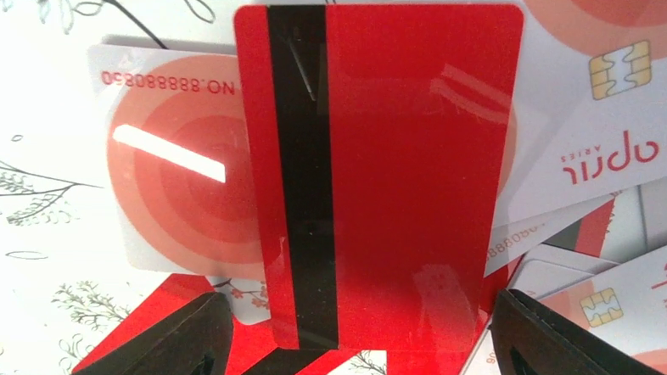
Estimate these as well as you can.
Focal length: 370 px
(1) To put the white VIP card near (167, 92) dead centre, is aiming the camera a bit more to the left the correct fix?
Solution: yes
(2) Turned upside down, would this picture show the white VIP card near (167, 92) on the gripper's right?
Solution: yes
